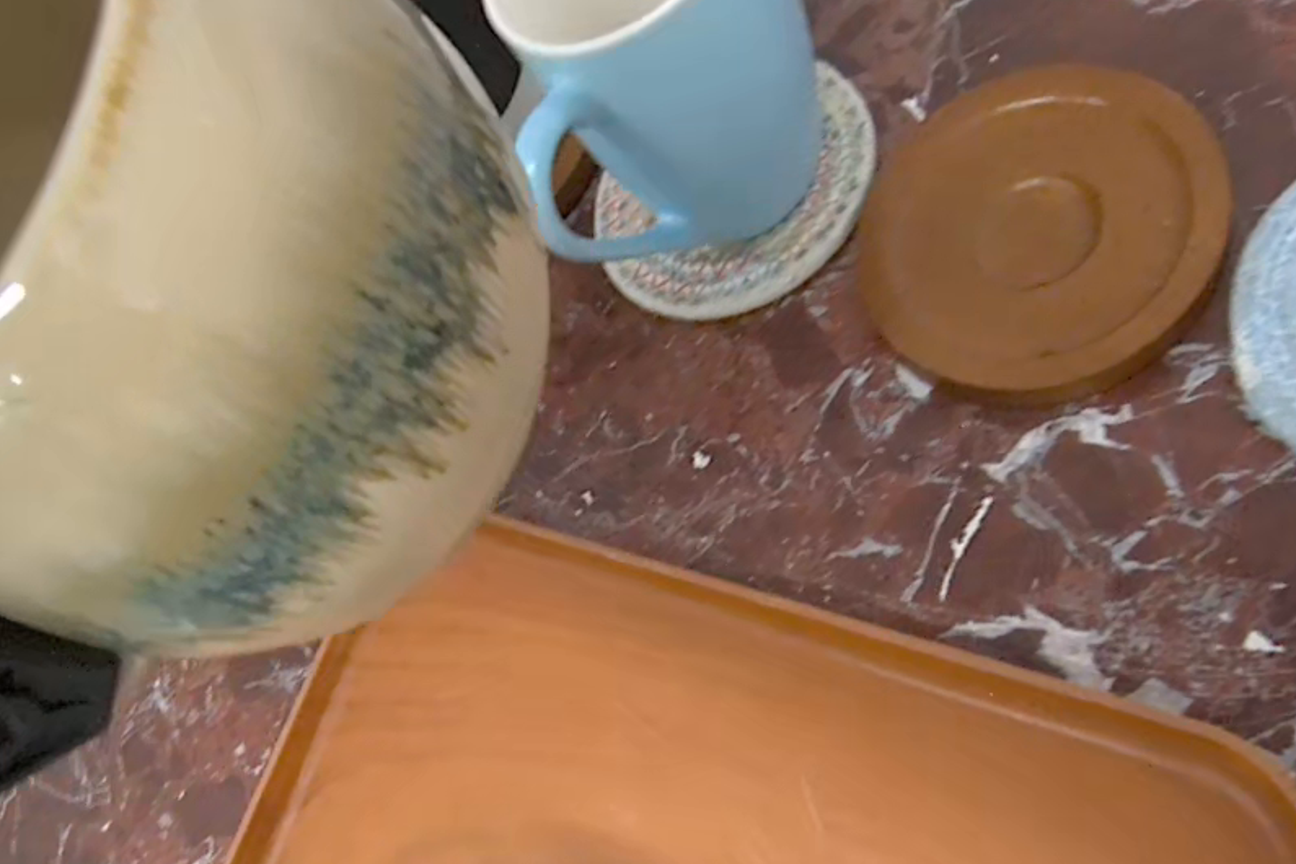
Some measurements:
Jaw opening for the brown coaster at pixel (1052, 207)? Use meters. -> Approx. 0.108 meters
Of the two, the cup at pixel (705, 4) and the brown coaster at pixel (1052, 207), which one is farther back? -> The brown coaster
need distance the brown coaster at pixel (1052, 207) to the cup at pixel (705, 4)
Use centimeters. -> Approx. 12.4 centimeters
